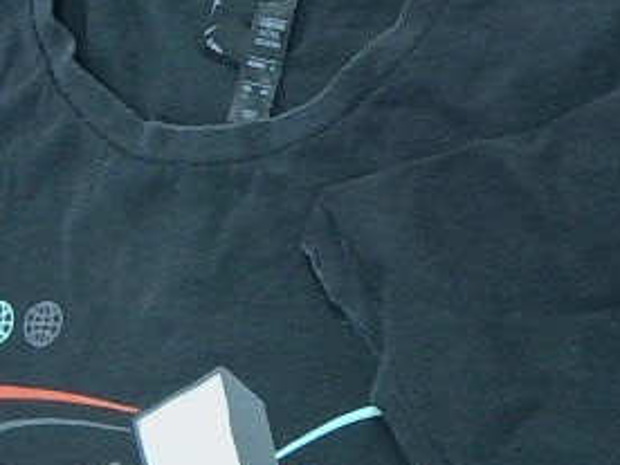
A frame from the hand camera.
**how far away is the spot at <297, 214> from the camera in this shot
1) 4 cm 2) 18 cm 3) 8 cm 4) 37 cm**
4

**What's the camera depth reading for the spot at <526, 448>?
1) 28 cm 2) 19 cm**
1

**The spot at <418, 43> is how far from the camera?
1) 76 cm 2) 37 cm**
2

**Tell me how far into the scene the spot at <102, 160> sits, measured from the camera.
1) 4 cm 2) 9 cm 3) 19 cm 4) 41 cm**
4

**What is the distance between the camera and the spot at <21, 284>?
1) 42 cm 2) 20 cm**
1

